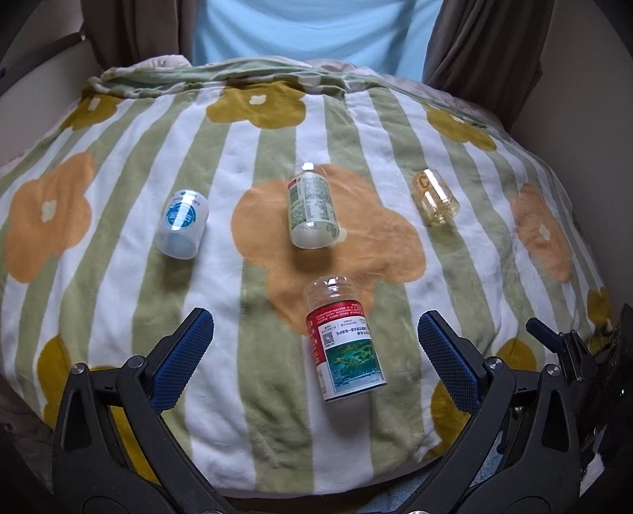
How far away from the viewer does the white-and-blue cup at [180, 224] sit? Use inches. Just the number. 9.9
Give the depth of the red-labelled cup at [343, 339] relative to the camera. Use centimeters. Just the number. 20.2
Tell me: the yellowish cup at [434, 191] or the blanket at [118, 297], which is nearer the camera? blanket
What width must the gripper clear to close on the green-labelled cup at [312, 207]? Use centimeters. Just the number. 5.8
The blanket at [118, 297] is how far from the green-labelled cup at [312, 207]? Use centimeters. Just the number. 27.8
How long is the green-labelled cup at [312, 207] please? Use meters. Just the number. 0.105
